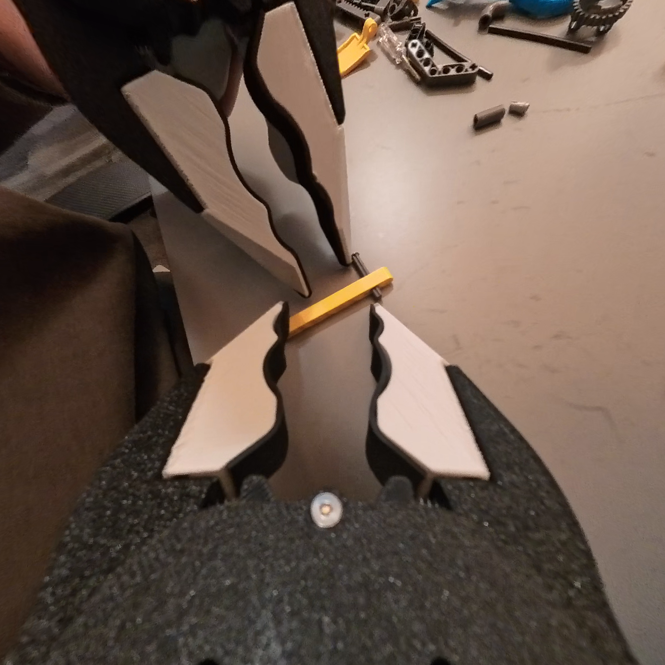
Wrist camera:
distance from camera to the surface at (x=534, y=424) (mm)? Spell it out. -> One hundred twenty-seven millimetres
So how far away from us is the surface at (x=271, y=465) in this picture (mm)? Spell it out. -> Seventy-two millimetres
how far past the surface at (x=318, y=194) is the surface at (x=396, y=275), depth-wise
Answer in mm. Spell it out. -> Twenty-four millimetres
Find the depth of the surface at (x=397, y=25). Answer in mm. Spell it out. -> Two hundred seven millimetres
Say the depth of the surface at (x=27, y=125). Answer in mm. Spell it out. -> One hundred seventy-six millimetres
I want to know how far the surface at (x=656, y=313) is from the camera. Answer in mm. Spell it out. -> One hundred twenty-nine millimetres
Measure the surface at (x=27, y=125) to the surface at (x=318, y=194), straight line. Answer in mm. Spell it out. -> Two hundred one millimetres
